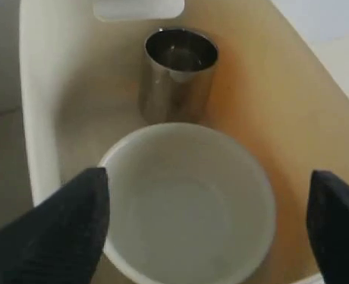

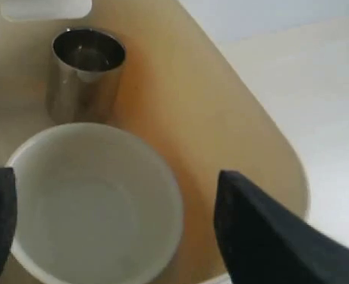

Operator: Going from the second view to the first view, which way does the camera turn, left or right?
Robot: left
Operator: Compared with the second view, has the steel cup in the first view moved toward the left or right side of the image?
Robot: right
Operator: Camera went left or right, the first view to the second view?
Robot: right
